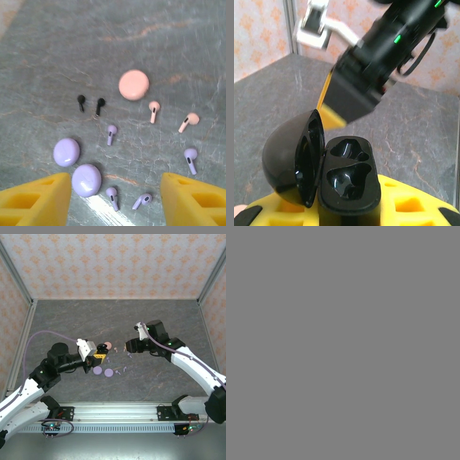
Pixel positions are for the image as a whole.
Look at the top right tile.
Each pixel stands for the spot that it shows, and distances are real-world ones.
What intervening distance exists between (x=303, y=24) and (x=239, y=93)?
49.8cm

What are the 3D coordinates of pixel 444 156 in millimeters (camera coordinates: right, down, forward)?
(227, 102, 446)

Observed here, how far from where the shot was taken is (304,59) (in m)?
0.822

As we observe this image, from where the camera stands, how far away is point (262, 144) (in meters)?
0.452

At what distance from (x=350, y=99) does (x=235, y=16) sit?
0.628 m

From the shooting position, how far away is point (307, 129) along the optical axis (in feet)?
0.234

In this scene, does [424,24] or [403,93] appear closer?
[424,24]

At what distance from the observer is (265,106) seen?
1.850ft

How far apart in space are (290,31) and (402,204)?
0.903 metres

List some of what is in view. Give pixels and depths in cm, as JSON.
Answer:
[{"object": "case", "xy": [347, 178], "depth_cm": 6.9}]

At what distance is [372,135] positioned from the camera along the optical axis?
488mm

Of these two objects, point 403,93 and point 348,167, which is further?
point 403,93

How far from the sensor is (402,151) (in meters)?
0.454

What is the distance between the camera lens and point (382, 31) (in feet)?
0.709

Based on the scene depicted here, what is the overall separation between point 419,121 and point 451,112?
11.8 cm

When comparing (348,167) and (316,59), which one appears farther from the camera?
(316,59)

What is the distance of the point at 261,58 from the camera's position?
76.4 cm

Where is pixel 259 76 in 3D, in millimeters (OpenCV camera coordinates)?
(-317, -133, 697)
